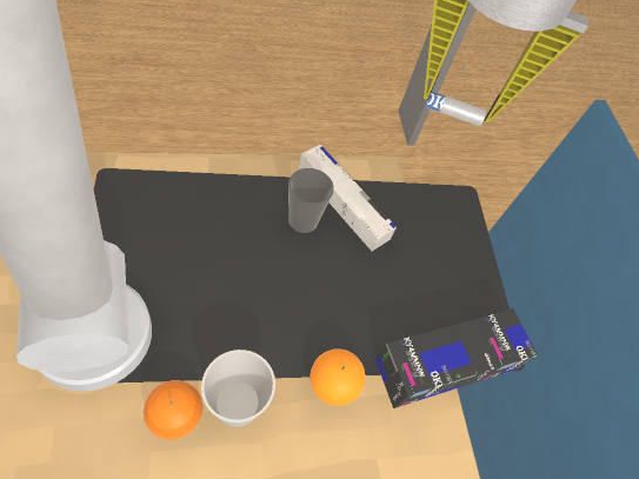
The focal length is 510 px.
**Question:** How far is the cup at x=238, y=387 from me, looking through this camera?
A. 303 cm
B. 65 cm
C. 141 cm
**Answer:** B

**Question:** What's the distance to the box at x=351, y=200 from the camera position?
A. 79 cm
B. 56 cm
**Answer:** A

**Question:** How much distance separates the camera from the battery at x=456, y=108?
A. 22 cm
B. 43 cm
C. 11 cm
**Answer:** B

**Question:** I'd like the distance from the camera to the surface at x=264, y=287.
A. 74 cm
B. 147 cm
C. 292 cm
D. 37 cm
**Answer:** A

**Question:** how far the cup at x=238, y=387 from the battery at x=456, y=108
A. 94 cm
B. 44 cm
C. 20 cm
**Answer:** B

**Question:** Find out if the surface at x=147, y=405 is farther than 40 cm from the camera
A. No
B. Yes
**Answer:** B

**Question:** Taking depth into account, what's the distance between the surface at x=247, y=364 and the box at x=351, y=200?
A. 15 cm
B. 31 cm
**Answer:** B

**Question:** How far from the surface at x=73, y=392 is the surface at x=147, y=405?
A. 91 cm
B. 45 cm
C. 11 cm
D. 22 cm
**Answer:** C

